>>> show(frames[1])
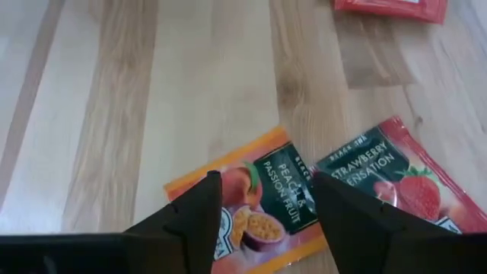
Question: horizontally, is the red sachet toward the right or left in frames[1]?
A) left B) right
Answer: B

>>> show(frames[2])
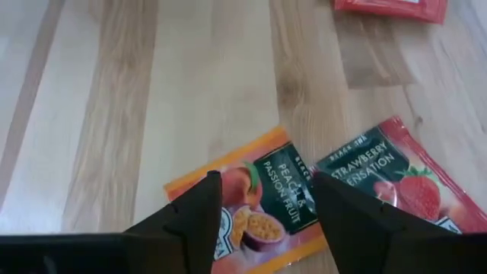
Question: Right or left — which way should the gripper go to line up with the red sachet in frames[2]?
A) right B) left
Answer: A

